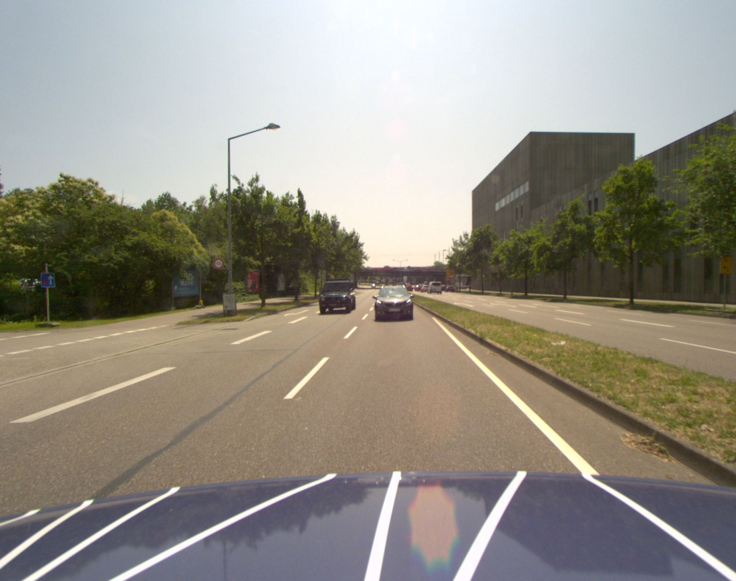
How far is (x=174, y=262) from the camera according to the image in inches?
1085

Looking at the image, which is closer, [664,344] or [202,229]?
[664,344]

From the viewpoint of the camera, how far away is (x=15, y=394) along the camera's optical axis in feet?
22.6

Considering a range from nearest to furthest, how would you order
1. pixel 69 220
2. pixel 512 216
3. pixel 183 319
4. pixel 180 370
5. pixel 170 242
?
pixel 180 370 < pixel 183 319 < pixel 69 220 < pixel 170 242 < pixel 512 216

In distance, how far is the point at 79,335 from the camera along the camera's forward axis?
15032 millimetres

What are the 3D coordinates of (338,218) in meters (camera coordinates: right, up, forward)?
(-4.11, 10.85, 56.27)

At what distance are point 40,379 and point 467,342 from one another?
954 centimetres

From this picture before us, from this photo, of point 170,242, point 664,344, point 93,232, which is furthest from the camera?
point 170,242

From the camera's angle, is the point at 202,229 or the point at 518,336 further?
the point at 202,229

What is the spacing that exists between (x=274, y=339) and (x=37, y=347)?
282 inches

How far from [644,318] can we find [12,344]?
25091mm

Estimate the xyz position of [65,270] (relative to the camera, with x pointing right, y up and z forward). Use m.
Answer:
(-16.05, 1.07, 21.19)

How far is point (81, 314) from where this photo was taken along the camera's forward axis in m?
23.5

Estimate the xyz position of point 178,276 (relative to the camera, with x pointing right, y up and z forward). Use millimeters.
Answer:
(-13975, 1084, 28872)

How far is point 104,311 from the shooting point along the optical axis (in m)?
24.9

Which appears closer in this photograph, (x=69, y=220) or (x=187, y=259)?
(x=69, y=220)

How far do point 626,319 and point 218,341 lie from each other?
17.1 m

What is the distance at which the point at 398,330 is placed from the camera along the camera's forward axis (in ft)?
43.8

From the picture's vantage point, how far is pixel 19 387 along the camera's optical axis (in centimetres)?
739

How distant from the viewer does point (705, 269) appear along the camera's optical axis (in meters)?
26.1

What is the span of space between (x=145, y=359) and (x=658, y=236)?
27.6 metres

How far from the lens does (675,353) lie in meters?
7.89

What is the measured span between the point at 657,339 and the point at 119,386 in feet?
43.1
